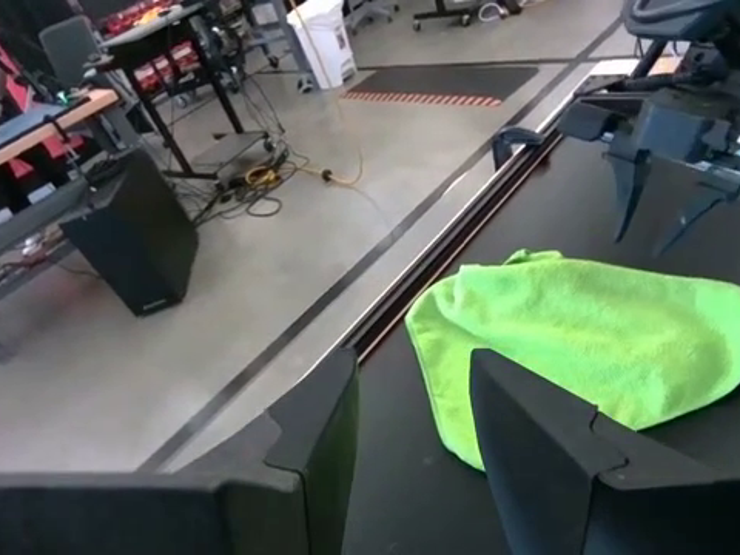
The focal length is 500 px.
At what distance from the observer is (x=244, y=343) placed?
6.651 feet

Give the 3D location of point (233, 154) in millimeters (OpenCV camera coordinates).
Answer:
(-933, -837, 3415)

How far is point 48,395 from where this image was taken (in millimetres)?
2169

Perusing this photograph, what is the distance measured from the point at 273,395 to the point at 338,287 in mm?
562

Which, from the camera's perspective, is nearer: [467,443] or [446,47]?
[467,443]

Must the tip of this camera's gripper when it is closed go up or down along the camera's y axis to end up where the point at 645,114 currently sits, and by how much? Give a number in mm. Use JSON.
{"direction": "up", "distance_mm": 131}

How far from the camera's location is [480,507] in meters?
0.368

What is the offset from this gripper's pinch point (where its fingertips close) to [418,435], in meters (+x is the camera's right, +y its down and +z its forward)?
(0.032, 0.117, 0.322)

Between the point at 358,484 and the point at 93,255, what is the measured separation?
211.1 cm

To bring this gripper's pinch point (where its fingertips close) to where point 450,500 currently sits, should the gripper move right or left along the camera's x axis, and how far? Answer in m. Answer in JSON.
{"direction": "right", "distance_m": 0.052}

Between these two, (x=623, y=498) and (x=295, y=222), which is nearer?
(x=623, y=498)

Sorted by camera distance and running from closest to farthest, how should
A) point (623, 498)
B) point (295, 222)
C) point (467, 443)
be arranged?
1. point (623, 498)
2. point (467, 443)
3. point (295, 222)

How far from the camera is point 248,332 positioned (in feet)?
6.797

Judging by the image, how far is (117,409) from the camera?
76.72 inches

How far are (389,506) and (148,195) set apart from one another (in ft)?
7.708

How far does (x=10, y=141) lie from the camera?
2214mm

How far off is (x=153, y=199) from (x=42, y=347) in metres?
0.955

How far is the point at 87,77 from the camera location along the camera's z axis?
3.123m

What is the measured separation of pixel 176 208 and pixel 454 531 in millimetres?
2604

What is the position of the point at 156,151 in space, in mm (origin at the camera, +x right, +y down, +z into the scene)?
(-1593, -937, 3718)

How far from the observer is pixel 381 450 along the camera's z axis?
43.3 cm

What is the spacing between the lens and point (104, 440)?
1840 millimetres

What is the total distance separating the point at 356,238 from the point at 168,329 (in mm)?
956

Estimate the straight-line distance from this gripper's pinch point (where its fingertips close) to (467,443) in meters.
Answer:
0.313

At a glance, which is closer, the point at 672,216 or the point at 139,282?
the point at 672,216

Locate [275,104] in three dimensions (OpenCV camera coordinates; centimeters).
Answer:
(-81.7, -149.1, 430.2)

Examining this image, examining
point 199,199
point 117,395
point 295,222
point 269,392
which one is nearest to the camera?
point 269,392
